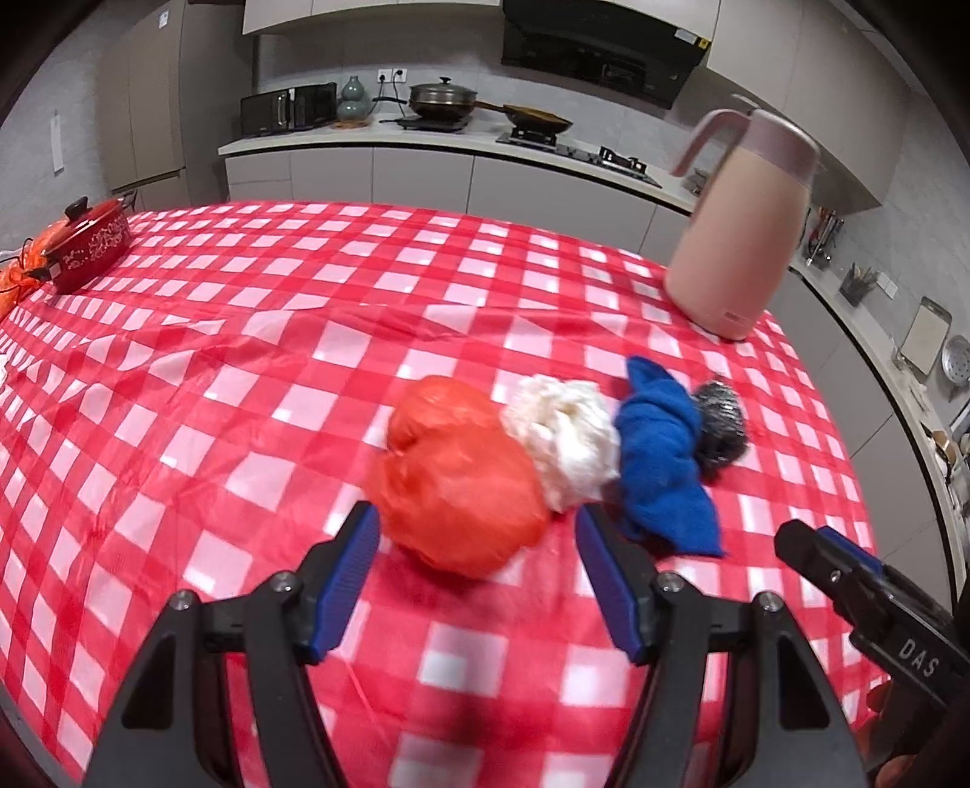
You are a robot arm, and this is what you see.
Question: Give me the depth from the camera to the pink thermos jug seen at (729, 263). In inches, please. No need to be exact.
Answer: 11 inches.

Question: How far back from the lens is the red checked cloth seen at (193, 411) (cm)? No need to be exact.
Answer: 20 centimetres.

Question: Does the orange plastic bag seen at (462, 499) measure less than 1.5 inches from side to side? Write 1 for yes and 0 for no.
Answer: 0

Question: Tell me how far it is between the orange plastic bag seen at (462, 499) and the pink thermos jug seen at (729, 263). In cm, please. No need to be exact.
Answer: 36 centimetres.

